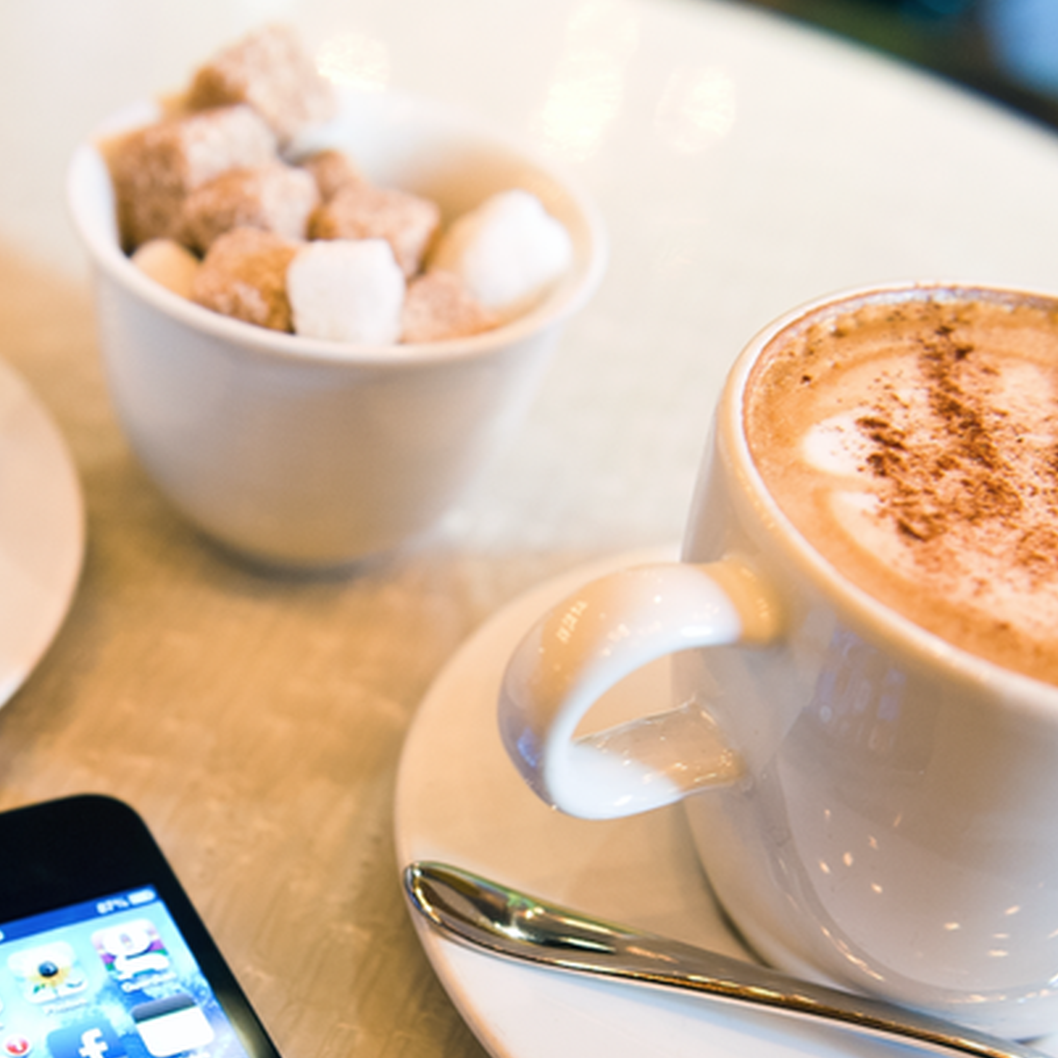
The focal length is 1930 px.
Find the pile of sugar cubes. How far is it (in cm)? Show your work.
Pixel: (311, 214)
Opposite edges: (111, 140), (532, 303)
Span in pixels = √((532 - 111)² + (303 - 140)²) = 451 px
Real span ≈ 7.4 cm
Distance from the camera = focal length × real span / span in pixels = 1930 × 7.4 / 451 = 31.7 cm
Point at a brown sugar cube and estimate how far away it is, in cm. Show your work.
Pixel: (180, 164)
Opposite edges: (117, 203), (259, 117)
Span in pixels = √((259 - 117)² + (203 - 117)²) = 166 px
Real span ≈ 2.8 cm
Distance from the camera = focal length × real span / span in pixels = 1930 × 2.8 / 166 = 32.6 cm
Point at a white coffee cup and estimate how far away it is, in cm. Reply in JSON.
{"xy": [935, 769], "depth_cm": 22.3}
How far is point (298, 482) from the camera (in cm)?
31.5
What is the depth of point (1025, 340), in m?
0.28
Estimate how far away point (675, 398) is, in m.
0.40
